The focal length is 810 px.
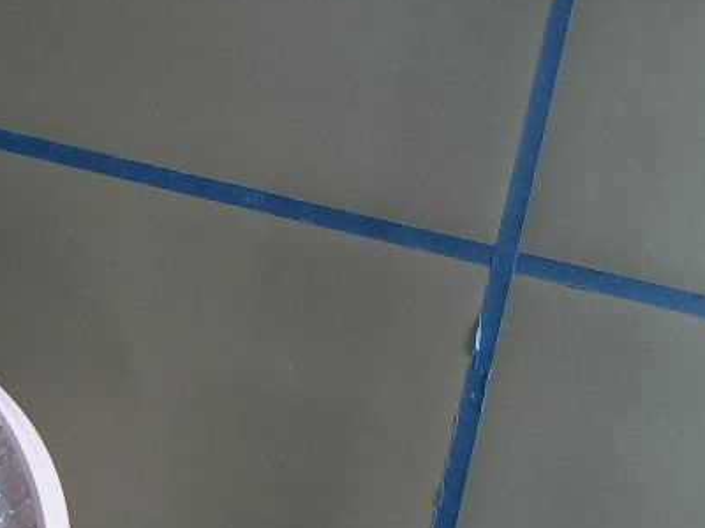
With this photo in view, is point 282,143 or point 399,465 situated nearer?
point 399,465

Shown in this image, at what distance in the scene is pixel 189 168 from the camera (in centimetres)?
39.0

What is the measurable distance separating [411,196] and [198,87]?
0.117m

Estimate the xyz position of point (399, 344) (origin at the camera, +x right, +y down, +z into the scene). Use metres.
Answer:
(0.021, 0.037, 0.375)

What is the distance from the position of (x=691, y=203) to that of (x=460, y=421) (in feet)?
0.487

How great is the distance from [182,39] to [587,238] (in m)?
0.218

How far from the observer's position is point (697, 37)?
397 mm

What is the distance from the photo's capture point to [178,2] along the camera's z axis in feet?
1.324

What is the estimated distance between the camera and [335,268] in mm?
381

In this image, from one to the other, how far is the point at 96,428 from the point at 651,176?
28.3cm

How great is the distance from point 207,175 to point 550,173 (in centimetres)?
16.3

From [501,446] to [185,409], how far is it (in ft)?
0.470

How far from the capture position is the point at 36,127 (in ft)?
1.293

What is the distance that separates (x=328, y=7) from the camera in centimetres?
40.2

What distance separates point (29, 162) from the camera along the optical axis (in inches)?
15.41

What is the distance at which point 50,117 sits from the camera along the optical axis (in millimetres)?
395

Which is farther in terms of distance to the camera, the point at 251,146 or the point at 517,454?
the point at 251,146

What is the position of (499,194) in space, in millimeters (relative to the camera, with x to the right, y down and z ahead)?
(69, -33, 385)

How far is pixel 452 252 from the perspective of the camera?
38.1 centimetres

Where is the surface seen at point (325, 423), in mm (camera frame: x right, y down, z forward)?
(-12, 72, 369)
